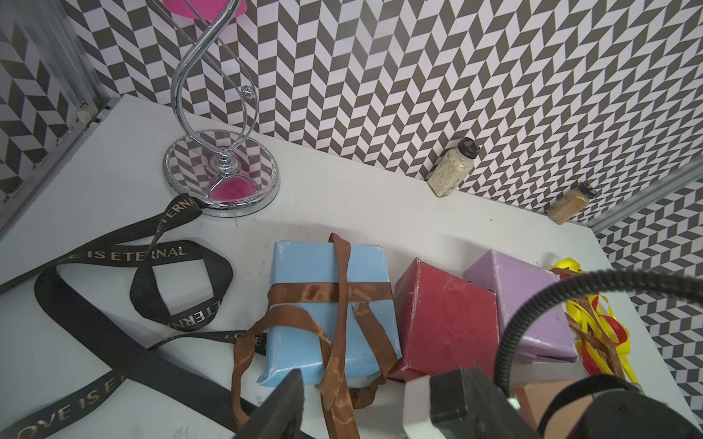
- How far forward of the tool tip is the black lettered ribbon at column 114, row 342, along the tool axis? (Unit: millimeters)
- The black lettered ribbon at column 114, row 342 is 108mm ahead.
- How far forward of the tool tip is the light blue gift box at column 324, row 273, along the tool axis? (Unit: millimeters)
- The light blue gift box at column 324, row 273 is 168mm ahead.
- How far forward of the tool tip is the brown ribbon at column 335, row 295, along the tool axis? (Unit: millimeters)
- The brown ribbon at column 335, row 295 is 152mm ahead.
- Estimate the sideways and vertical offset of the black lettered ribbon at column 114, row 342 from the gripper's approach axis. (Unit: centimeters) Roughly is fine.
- Move the gripper 25cm left and 12cm down.
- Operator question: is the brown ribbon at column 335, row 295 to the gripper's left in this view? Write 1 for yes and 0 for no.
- 1
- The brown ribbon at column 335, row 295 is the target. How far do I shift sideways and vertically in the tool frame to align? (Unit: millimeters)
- It's 33mm left and 99mm down in the gripper's frame.
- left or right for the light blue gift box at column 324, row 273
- The answer is left.
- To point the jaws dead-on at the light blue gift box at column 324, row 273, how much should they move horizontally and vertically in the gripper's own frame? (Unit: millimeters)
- It's 46mm left and 83mm down.
